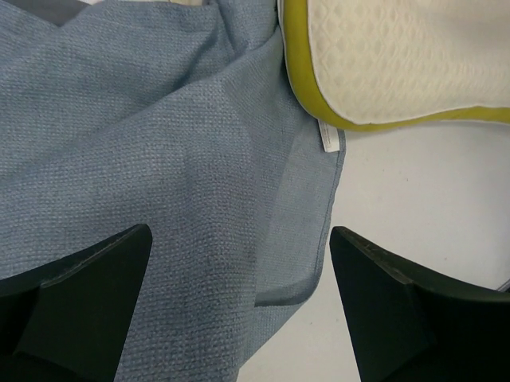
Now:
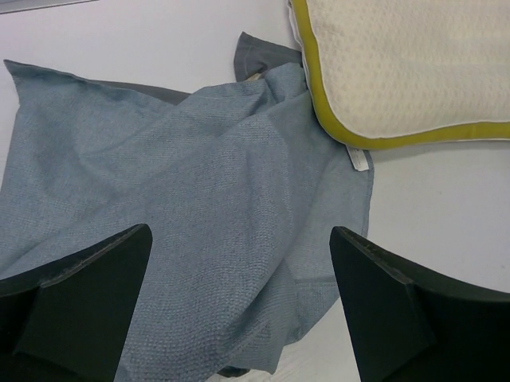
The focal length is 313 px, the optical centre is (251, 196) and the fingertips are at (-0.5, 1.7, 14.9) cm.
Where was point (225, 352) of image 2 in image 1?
out of view
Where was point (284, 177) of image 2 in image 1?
[244, 187]
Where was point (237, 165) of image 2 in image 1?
[169, 172]
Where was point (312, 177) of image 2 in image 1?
[275, 170]
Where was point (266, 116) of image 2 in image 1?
[221, 86]
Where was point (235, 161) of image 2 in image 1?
[166, 168]
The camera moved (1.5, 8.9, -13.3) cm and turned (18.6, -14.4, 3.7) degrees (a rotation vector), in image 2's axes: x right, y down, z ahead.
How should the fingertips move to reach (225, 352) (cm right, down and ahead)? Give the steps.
Same point in image 1: out of view, so can't triangulate
Depth ≈ 24.2 cm
Right of the camera ≈ -2.1 cm
Down from the camera ≈ 12.3 cm
From the fingertips = (right, down, depth) - fingertips = (-2.1, 12.3, 24.2) - (-0.5, 1.7, 14.9) = (-1.6, 10.6, 9.3) cm
Is that point where the fingertips would close? no
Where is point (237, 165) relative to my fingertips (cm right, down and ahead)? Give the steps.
Same point in image 1: (169, 172)
Lens distortion: small
Without the rotation = (169, 172) rotated by (-18.6, 14.4, -3.7) degrees = (251, 278)
Parallax in y = 278 - 165 = 113 px
Pixels from centre = 278 - 196 = 82 px
Depth = (focal length · move down - pixels from centre · move ahead) / parallax = (313 · 8.9 - 82 · (-13.3)) / 113 = (2785.7 - (-1090.6)) / 113 = 3876.3 / 113 = 34.3 cm
Right of the camera = (x - centre x) · depth / focal length = (237 - 251) · 34.3 / 313 = -1.5 cm
Down from the camera = (y - centre y) · depth / focal length = (165 - 196) · 34.3 / 313 = -3.4 cm
From the fingertips = (right, down, depth) - fingertips = (-1.5, -3.4, 34.3) - (-0.5, 1.7, 14.9) = (-1.0, -5.1, 19.4) cm
Is that point where the fingertips would close? no
